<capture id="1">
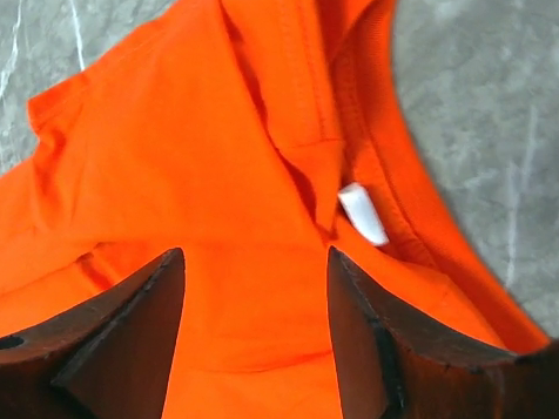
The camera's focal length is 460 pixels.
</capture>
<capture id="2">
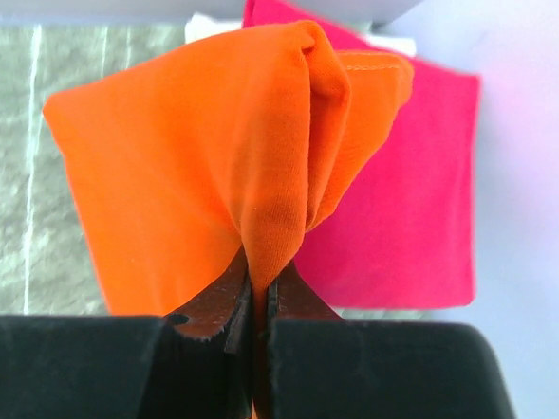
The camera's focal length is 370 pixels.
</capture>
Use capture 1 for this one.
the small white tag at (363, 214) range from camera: 19.4 centimeters
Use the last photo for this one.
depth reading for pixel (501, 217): 37.1 centimeters
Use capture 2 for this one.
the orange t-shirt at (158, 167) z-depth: 16.0 centimeters
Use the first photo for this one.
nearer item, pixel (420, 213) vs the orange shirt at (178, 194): pixel (420, 213)
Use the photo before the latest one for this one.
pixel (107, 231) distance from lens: 24.8 centimeters
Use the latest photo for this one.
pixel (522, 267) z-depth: 36.5 centimeters
